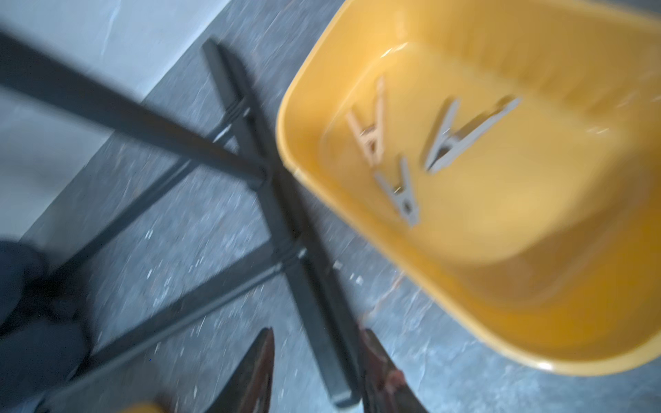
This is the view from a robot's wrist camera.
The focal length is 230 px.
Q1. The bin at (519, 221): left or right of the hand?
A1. right

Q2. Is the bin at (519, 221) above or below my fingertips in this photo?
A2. Above

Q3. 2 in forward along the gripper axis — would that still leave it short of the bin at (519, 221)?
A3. Yes

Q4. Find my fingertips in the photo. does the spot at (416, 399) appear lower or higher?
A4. Lower

